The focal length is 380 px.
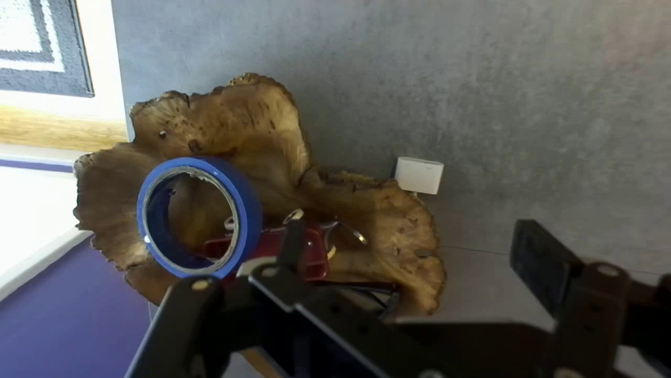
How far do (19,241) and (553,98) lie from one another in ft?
3.429

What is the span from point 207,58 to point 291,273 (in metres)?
0.258

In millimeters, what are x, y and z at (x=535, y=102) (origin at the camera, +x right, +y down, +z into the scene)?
(157, -69, 304)

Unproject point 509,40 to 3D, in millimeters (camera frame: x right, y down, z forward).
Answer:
(130, -112, 289)

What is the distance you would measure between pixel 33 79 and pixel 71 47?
182 mm

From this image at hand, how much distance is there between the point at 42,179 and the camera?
113.6 centimetres

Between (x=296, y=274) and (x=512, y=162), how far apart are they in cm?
26.5

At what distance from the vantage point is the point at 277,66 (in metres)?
0.314

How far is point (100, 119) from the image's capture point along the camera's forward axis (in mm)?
1219

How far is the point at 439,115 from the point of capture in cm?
31.6

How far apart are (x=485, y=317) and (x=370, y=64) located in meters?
0.274

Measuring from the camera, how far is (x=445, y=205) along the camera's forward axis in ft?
1.141

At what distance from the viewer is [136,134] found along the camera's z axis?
29.6 cm

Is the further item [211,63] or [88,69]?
[88,69]

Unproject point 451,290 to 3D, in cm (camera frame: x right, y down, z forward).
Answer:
(11.5, 9.9, 38.2)

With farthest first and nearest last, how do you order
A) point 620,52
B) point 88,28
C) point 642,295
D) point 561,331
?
point 88,28
point 620,52
point 642,295
point 561,331

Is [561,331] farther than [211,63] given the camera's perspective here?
No

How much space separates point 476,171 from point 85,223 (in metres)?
0.332

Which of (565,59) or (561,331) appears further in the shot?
(565,59)

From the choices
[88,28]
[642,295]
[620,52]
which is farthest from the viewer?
[88,28]

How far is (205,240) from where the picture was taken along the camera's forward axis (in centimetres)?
33.0

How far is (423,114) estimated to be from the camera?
317 mm

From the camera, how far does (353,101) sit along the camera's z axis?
319 millimetres
